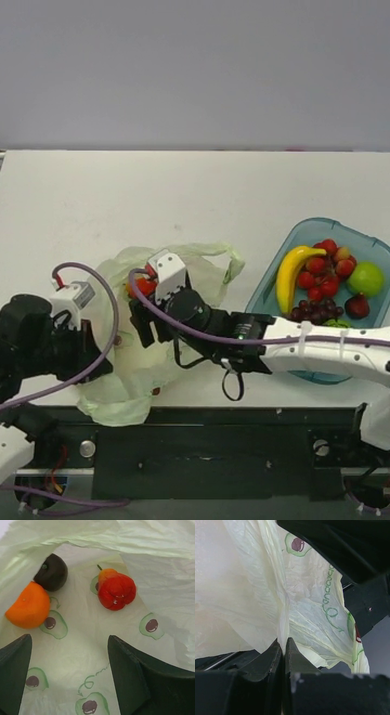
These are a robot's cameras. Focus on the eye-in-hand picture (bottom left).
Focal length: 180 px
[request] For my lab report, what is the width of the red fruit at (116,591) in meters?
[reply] 0.063
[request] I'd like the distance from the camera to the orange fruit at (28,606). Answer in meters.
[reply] 0.269
